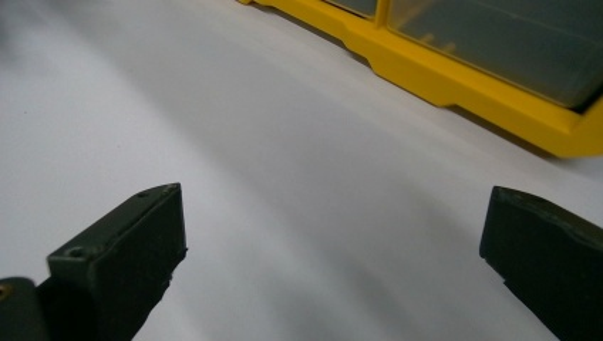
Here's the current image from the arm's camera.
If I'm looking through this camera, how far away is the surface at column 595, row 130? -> 139 mm.
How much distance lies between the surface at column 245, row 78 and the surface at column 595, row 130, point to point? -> 191 mm.
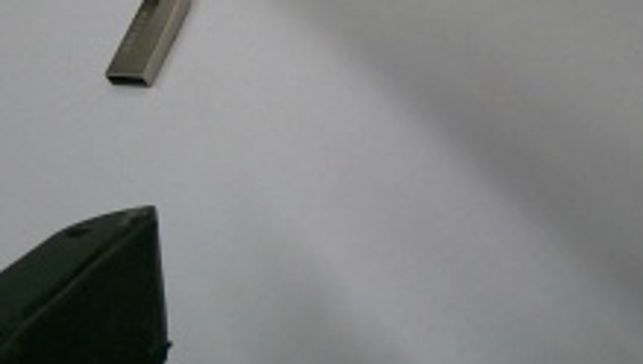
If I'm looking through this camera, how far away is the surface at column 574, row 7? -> 165 mm.
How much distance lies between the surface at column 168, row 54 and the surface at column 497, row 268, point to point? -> 113 mm.
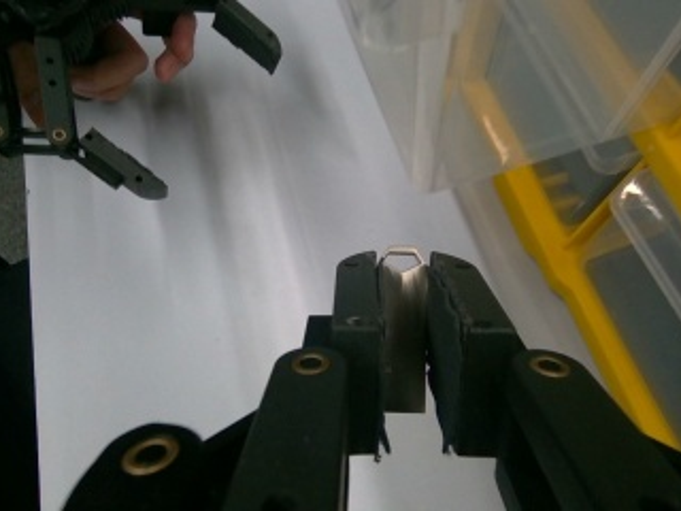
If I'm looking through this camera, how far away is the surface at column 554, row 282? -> 239 mm.
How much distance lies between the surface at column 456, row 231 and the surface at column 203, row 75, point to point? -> 211 mm.
